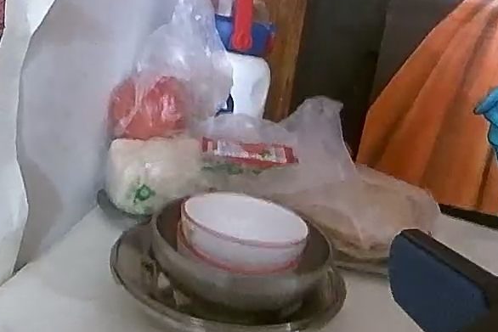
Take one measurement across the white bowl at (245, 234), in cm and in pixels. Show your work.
Physical span ≈ 8.3 cm
Edge pixels: (182, 220), (304, 247)
Apparent span = √((304 − 182)² + (247 − 220)²) = 125 px
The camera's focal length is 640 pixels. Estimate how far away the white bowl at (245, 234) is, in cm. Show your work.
Distance from the camera = focal length × physical span ÷ apparent span = 640 × 8.3 ÷ 125 = 42.5 cm
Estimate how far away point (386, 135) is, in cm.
92.8
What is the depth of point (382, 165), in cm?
93.9
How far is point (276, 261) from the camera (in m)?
0.399
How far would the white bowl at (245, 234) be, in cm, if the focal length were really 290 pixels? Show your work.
Distance from the camera = focal length × physical span ÷ apparent span = 290 × 8.3 ÷ 125 = 19.3 cm
